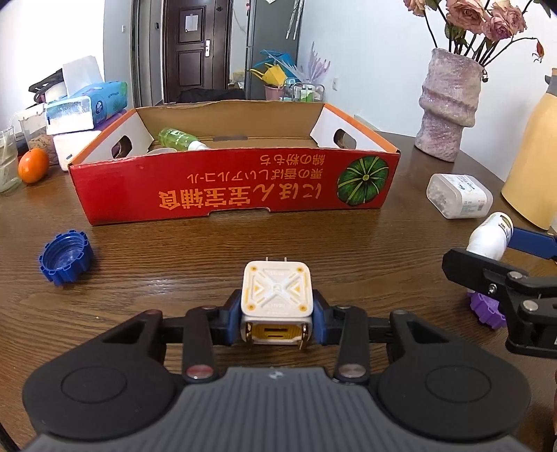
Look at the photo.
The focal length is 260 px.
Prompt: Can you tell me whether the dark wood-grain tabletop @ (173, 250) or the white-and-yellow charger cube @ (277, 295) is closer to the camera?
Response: white-and-yellow charger cube

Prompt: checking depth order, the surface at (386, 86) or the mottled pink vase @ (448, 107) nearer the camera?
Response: mottled pink vase @ (448, 107)

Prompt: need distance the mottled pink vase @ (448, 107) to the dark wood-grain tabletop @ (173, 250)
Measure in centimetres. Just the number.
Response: 53.7

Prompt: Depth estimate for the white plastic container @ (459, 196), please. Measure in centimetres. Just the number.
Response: 26.1

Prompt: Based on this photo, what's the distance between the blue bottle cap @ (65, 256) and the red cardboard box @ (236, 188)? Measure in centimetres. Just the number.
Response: 17.6

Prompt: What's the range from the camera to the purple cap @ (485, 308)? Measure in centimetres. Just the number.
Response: 15.4

